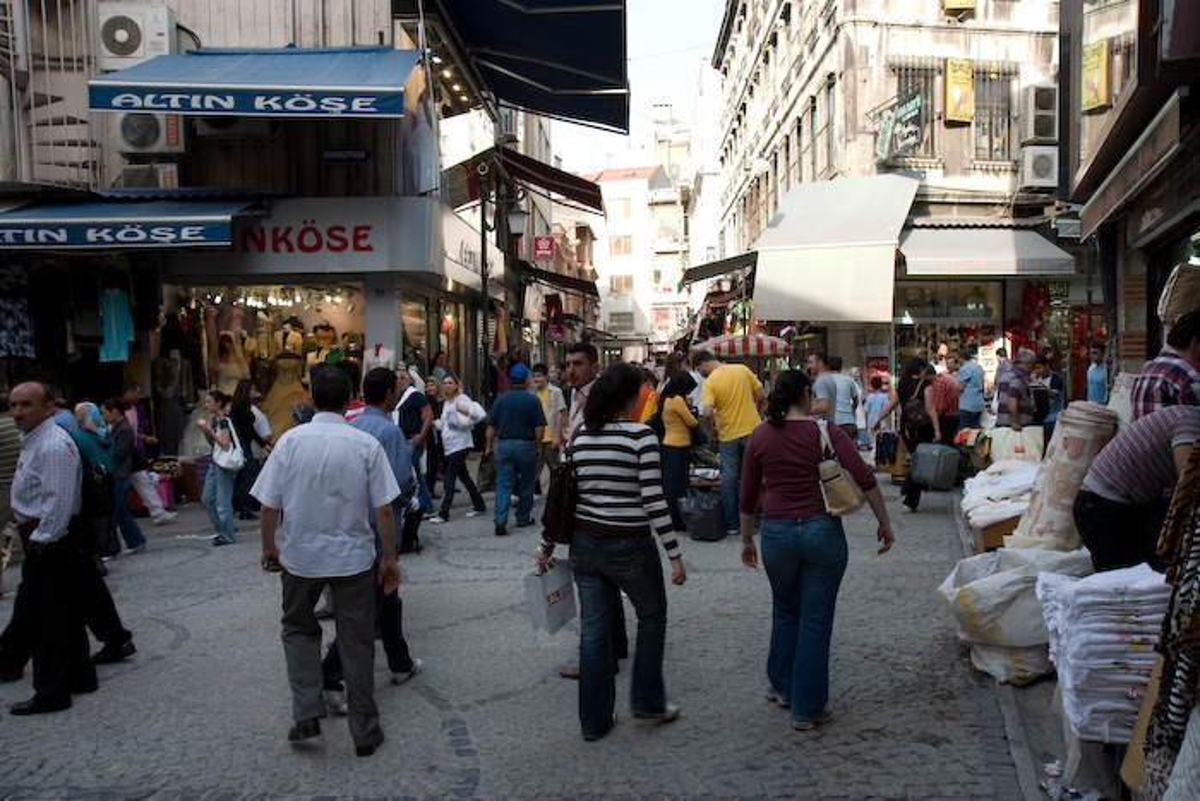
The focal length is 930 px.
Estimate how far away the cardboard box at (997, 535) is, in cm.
720.7
